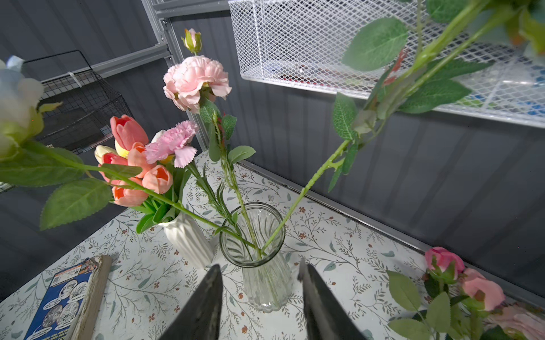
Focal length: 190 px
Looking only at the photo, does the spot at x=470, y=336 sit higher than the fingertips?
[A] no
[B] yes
[A] no
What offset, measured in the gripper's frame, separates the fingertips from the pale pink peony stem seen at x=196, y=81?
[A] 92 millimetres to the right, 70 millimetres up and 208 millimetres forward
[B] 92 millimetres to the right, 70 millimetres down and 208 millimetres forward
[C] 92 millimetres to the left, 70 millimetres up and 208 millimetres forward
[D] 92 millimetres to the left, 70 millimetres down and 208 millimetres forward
[C] 92 millimetres to the left, 70 millimetres up and 208 millimetres forward
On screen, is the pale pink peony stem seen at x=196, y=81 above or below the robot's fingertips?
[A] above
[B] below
[A] above
